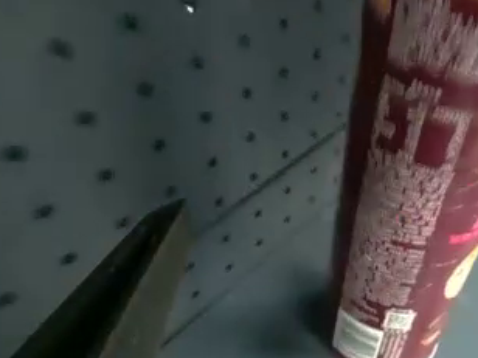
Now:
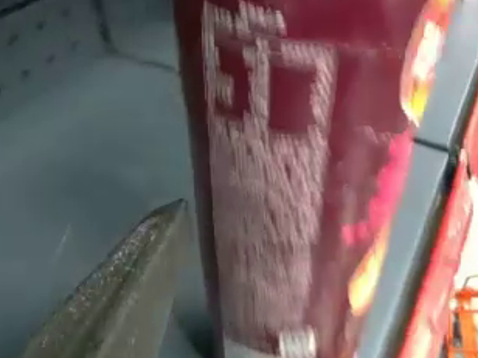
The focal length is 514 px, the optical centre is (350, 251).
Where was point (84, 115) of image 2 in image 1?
hidden
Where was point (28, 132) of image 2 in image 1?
hidden
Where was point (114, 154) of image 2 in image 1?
hidden
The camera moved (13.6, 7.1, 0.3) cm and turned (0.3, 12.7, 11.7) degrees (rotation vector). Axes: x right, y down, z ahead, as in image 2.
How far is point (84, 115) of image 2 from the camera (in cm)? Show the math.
Match in image 1: hidden, so can't triangulate
Estimated depth ≈ 33.3 cm
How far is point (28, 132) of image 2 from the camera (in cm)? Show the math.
Match in image 1: hidden, so can't triangulate
Estimated depth ≈ 31.0 cm
